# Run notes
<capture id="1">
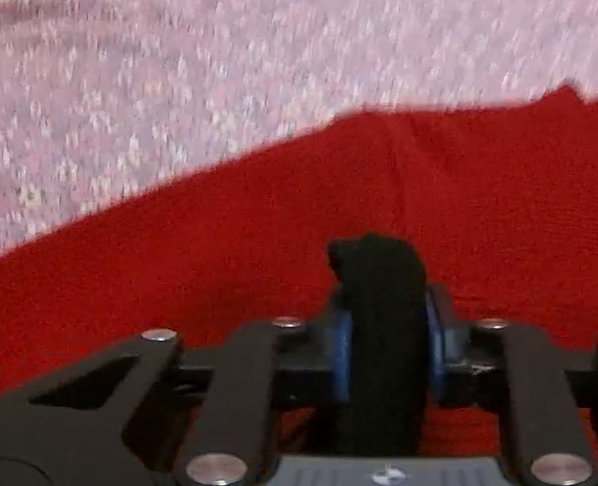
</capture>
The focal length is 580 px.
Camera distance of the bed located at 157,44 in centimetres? ~30.5cm.
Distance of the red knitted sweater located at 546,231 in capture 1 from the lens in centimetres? ~20.4cm.
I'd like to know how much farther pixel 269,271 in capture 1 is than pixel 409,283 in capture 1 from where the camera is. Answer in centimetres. ~5.6cm.
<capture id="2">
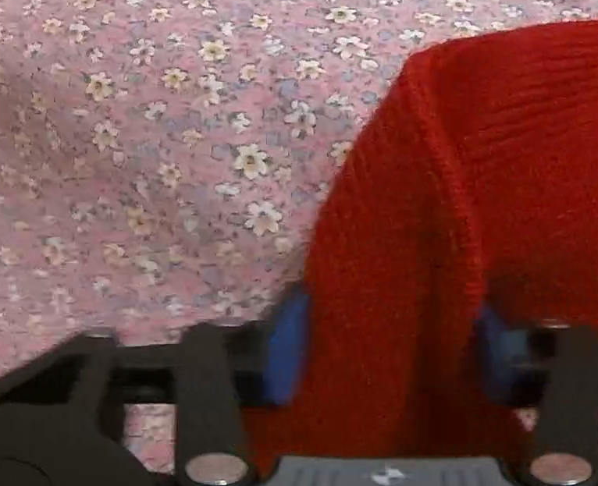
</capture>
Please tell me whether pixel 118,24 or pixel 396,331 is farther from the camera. Pixel 118,24.
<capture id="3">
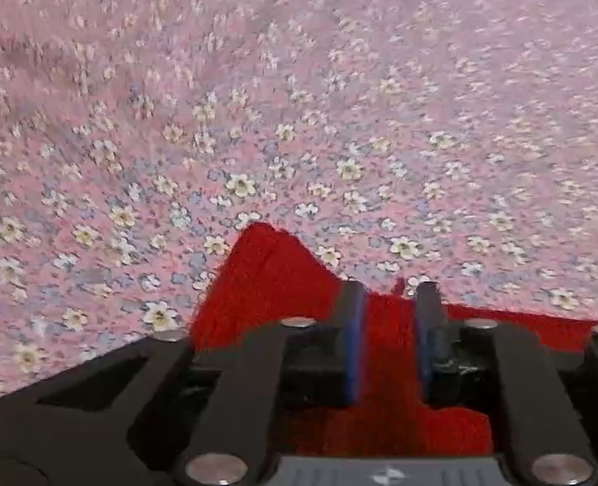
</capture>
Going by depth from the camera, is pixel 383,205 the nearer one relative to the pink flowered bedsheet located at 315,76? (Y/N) Y.
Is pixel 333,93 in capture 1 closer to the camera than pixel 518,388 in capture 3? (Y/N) N.
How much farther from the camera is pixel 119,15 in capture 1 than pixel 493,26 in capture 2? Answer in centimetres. 12.3cm.
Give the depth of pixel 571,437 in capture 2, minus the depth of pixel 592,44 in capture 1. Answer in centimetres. -26.4cm.
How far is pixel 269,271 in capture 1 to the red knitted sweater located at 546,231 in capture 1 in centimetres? ~10.3cm.
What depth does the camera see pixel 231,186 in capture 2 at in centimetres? ~19.4cm.
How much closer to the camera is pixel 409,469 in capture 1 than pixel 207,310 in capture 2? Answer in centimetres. 13.5cm.
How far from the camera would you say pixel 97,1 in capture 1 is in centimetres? ~33.8cm.
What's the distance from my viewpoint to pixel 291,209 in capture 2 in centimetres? ~18.6cm.
